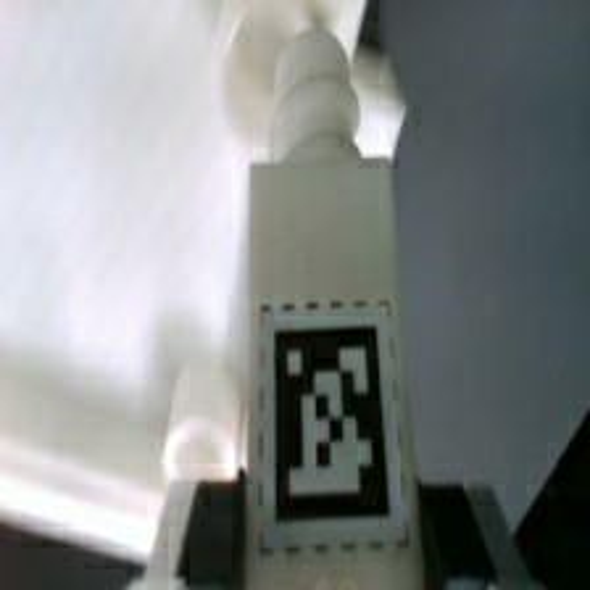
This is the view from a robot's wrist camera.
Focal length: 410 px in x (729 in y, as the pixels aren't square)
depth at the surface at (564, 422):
23.0 cm.
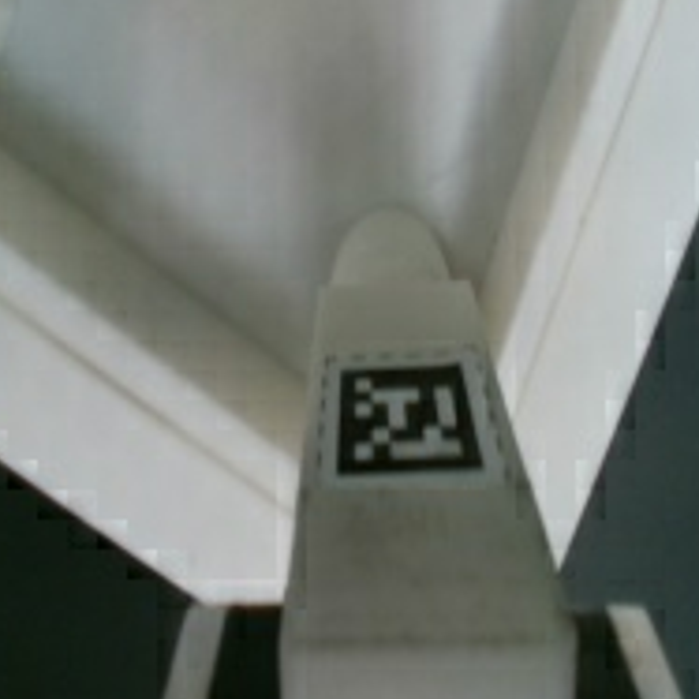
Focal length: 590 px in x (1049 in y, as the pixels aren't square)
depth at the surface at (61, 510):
16.8 cm.
